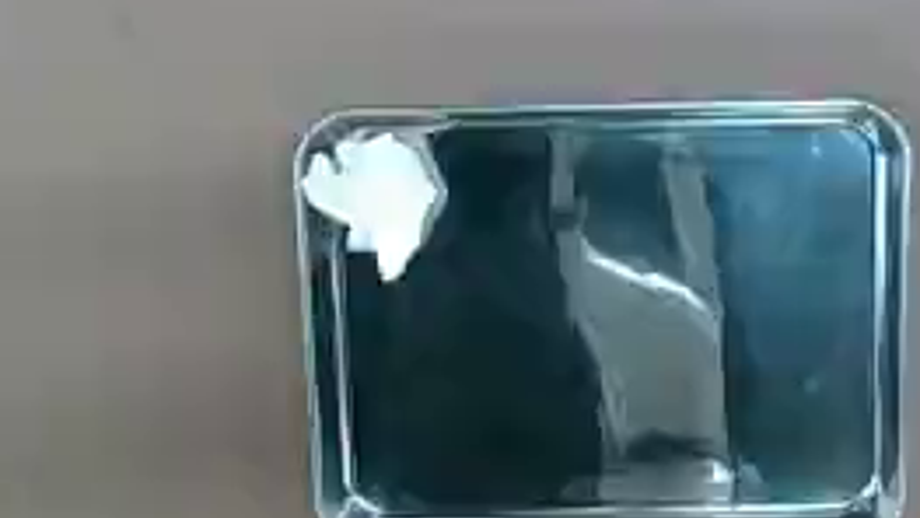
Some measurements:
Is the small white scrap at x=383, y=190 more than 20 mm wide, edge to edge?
yes
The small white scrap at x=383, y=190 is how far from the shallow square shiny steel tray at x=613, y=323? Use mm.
The straight-line distance between the shallow square shiny steel tray at x=613, y=323 and the small white scrap at x=383, y=190 is 118 mm.
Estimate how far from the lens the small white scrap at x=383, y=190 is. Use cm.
The distance from the camera to the small white scrap at x=383, y=190 is 59.7 cm.
